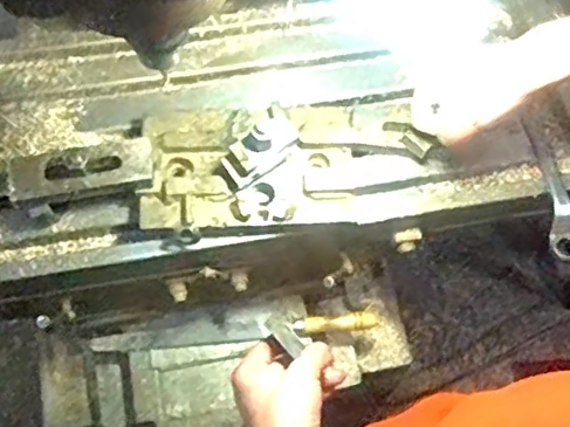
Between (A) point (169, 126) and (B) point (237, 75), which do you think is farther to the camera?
(B) point (237, 75)

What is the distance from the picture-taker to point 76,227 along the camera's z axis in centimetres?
58.9

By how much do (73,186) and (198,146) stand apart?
10.8cm

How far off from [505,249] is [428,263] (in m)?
0.164

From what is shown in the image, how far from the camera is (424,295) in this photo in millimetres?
1502

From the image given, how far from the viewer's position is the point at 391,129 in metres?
0.620

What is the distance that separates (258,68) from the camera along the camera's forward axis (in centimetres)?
66.1

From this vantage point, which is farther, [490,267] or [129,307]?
[490,267]

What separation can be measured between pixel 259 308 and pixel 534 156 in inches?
12.44

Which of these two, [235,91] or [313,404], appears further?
[235,91]

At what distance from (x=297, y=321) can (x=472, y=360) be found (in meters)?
0.875

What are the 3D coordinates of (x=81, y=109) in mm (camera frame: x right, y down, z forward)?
(-186, -95, 629)

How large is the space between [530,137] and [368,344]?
0.297m

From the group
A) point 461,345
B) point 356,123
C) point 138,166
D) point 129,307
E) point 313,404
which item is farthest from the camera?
point 461,345

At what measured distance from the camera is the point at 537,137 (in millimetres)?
641

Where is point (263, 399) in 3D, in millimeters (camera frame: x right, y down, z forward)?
(-14, 126, 461)

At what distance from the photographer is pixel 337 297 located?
78.5 cm

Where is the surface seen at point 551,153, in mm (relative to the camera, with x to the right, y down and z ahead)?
(251, -56, 644)

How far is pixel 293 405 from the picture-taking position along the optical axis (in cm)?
45.7

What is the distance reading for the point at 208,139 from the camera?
1.925ft

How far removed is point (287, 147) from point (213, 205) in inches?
3.20

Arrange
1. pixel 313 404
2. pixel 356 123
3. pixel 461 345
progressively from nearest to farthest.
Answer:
pixel 313 404, pixel 356 123, pixel 461 345

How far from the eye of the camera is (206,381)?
0.705 m
